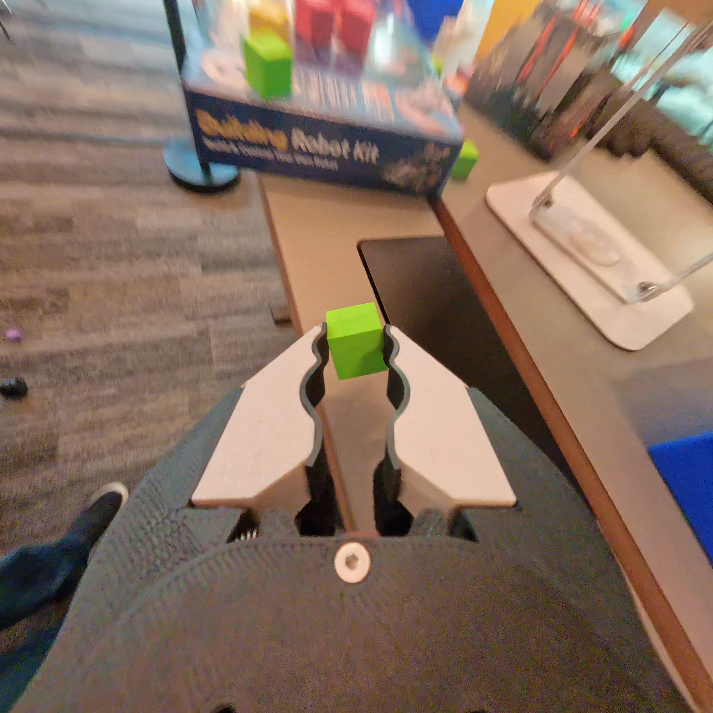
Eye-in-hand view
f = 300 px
The spot at pixel <672, 182> is at a depth of 47.9 centimeters.
Of the spot at pixel <484, 389> and the spot at pixel <412, 497>, the one nearer the lens is the spot at pixel <412, 497>.
The estimated depth of the spot at pixel <205, 387> from the camera is 121.1 centimeters.
Between the spot at pixel <172, 465> and the spot at pixel <484, 389>, the distance is 21.2 centimeters.
The estimated distance from the spot at pixel <95, 29> to the spot at pixel <672, 182> is 333.1 centimeters.
